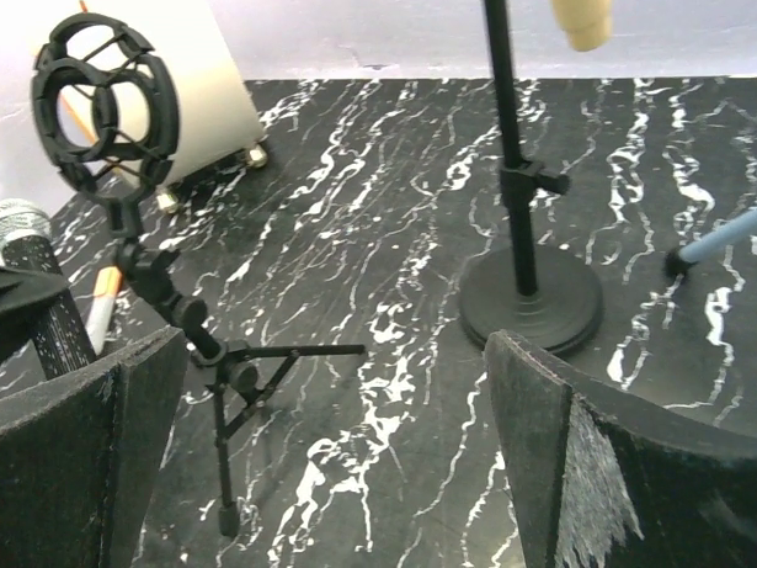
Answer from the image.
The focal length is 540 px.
In this image, is the cream microphone @ (x=576, y=16) less than 40 centimetres from the tips of the fingers? -> Yes
